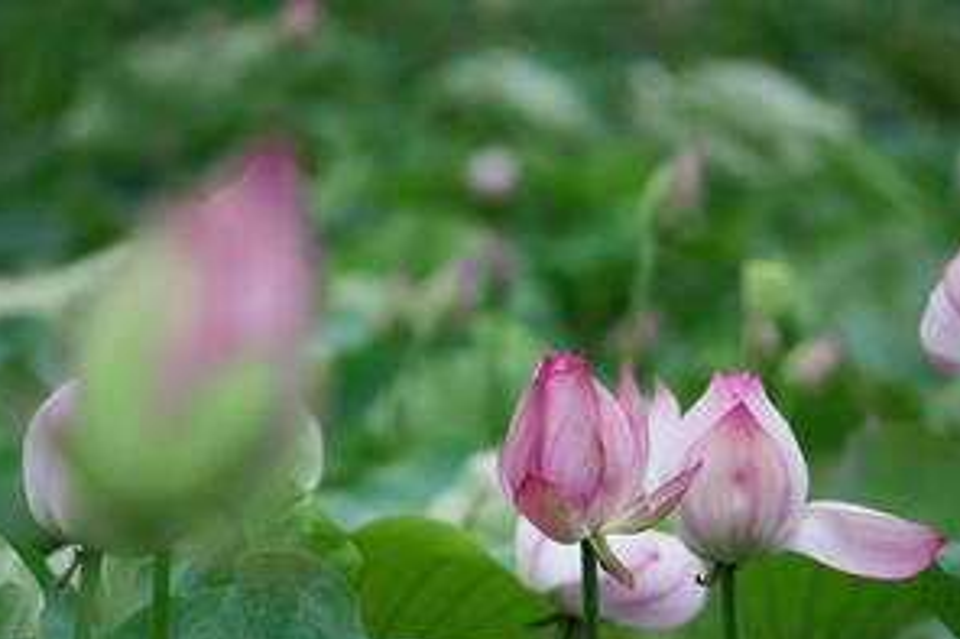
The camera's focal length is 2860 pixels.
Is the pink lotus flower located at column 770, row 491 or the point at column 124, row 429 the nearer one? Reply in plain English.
The closer one is the point at column 124, row 429.
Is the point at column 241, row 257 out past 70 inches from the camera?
nope
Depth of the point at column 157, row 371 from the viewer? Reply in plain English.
The camera is 41.0 inches from the point at column 157, row 371.
